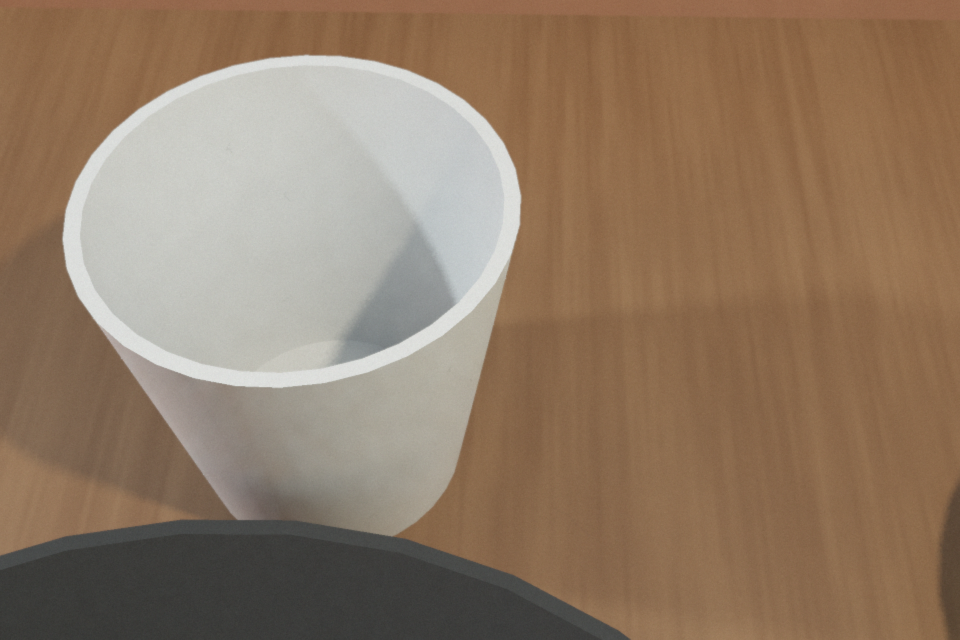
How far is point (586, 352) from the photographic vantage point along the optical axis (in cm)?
31.5

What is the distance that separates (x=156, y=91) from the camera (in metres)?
0.38

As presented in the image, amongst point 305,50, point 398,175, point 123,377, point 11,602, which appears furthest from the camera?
point 305,50

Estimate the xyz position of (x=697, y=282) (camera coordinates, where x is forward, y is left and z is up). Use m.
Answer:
(0.329, -0.056, 0.010)

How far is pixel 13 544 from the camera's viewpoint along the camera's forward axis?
28.3 centimetres

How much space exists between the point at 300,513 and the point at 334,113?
8.4 cm

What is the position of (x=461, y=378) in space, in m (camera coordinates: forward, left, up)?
(0.242, 0.004, -0.011)

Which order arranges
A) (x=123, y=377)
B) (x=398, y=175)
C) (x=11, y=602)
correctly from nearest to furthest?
1. (x=11, y=602)
2. (x=398, y=175)
3. (x=123, y=377)

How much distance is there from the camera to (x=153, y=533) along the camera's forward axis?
23.3cm

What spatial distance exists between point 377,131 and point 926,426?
146 mm

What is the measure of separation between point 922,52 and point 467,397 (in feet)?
0.69

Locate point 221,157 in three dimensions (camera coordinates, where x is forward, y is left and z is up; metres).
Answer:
(0.270, 0.055, 0.034)

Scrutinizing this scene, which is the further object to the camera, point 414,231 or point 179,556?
point 414,231

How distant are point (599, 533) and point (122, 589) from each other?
0.10 meters

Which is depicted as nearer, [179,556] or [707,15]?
[179,556]

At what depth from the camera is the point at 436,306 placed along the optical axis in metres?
0.29

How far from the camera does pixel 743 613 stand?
27.1 centimetres

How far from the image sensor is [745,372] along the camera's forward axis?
311mm

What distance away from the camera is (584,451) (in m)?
0.30

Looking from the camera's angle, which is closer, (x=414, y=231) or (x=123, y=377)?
(x=414, y=231)

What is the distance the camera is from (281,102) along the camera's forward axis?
0.27m

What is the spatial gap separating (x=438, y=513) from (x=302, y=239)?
0.228 feet

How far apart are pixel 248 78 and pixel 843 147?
0.588 ft
